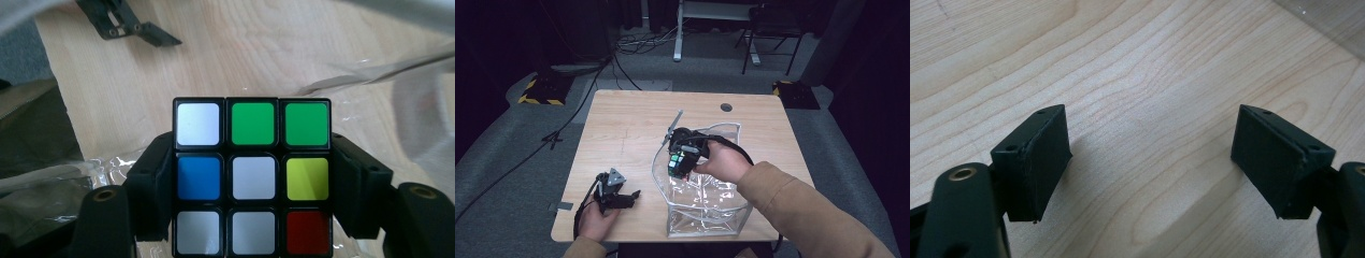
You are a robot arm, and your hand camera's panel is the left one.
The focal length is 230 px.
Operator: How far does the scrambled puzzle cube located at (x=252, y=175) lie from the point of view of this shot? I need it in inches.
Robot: Roughly 3.1 inches.
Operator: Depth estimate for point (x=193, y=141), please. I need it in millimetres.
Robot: That's 79 millimetres.
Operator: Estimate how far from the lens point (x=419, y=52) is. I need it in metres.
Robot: Roughly 0.274 metres.
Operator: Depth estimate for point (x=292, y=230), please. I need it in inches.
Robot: The camera is 3.0 inches from point (x=292, y=230).
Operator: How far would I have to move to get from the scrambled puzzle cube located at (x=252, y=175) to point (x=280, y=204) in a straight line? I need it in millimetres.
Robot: Roughly 13 millimetres in a straight line.
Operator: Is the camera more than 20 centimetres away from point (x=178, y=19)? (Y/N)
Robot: Y
